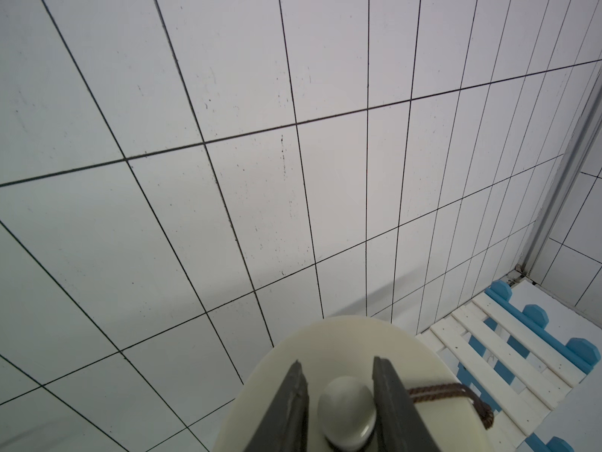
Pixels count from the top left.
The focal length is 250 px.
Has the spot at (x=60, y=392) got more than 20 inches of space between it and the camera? No
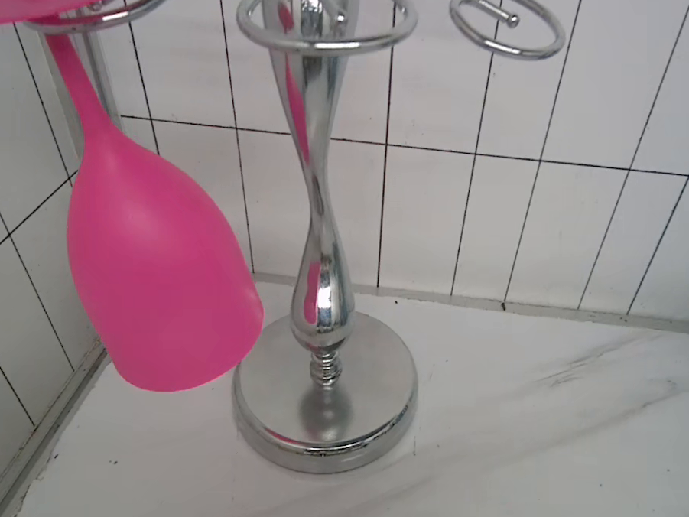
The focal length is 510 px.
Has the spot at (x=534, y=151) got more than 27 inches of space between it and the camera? No
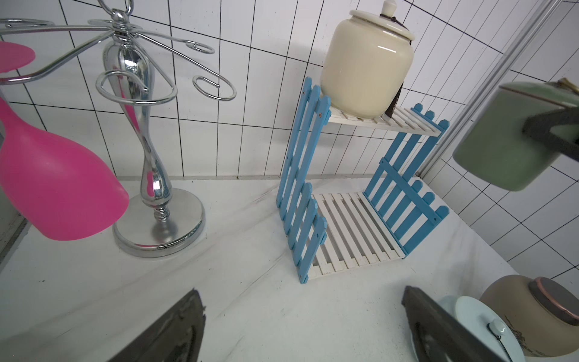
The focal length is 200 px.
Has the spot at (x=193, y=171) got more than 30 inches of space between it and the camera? No
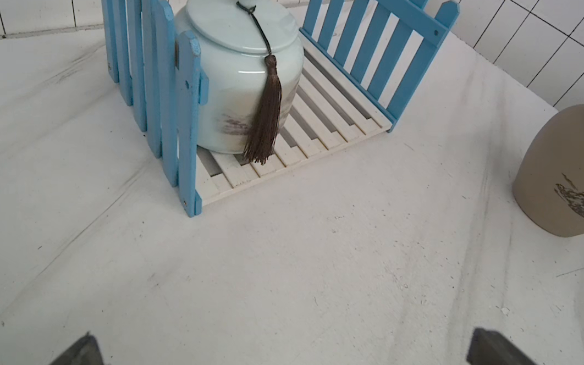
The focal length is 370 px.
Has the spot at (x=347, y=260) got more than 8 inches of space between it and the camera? Yes
